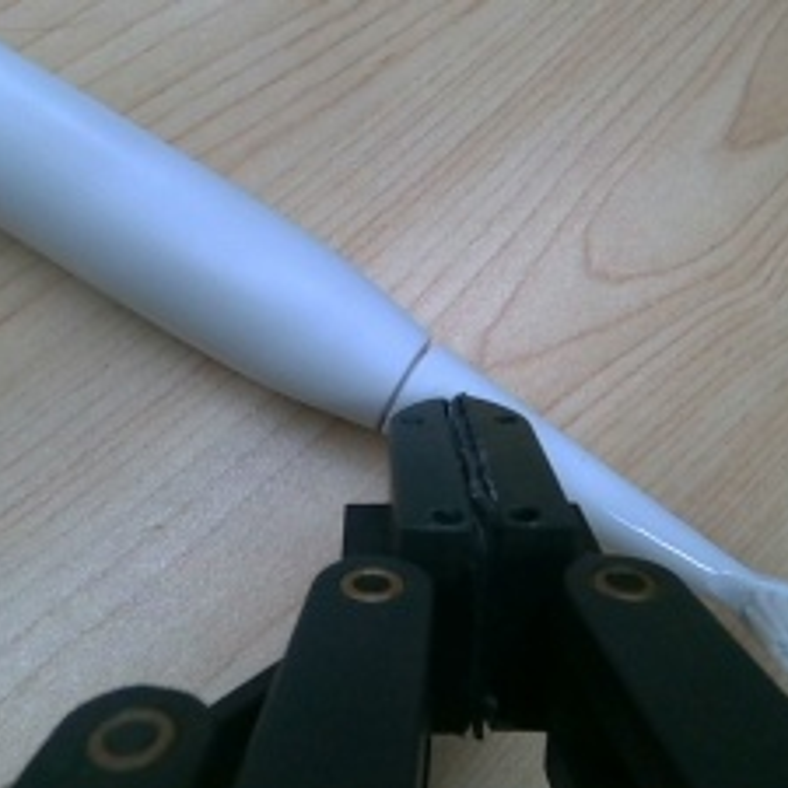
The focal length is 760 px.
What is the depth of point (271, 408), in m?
0.123
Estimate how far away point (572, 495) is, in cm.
9.8
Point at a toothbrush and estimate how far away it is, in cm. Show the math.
Pixel: (54, 166)
Opposite edges: (255, 377), (330, 254)
Size in the image = √((330 - 255)² + (377 - 254)²) = 144 px
Physical size ≈ 2.2 cm
Distance = focal length × physical size / size in the image = 760 × 2.2 / 144 = 11.6 cm
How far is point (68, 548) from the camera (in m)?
0.113
